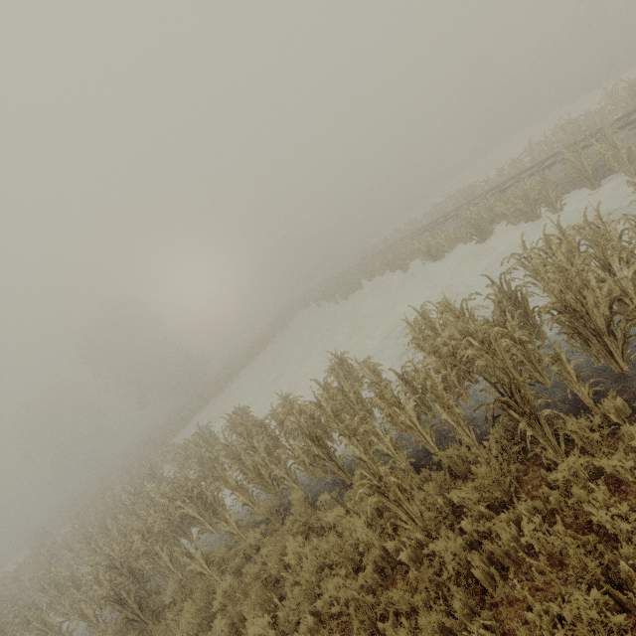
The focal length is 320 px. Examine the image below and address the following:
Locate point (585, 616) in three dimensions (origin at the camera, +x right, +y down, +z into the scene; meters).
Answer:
(2.42, 2.70, 2.88)

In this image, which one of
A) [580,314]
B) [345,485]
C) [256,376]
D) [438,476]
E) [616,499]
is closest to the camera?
[616,499]

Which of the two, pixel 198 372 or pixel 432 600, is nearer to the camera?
pixel 432 600

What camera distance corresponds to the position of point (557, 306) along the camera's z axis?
5066 mm

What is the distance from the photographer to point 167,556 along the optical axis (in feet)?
28.8

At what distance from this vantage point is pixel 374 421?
9.02m

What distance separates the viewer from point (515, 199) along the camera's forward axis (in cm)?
1312

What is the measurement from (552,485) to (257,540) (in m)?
6.34

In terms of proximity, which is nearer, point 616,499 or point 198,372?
point 616,499

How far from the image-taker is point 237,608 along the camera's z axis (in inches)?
245

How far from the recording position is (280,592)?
19.4 feet

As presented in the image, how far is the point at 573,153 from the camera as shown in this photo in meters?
12.1

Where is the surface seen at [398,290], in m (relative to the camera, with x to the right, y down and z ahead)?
(5.16, -1.74, 20.25)

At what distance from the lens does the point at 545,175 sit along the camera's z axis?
41.2ft

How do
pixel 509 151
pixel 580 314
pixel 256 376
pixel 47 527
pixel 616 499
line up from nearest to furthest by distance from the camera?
pixel 616 499
pixel 580 314
pixel 256 376
pixel 47 527
pixel 509 151

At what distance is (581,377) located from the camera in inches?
219

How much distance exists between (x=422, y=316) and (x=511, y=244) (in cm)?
718

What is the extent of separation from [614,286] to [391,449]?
184 inches

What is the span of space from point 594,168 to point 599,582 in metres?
13.1

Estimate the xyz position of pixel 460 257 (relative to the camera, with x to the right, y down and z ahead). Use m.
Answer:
(7.62, -3.21, 17.00)

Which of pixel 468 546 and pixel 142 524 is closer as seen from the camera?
pixel 468 546
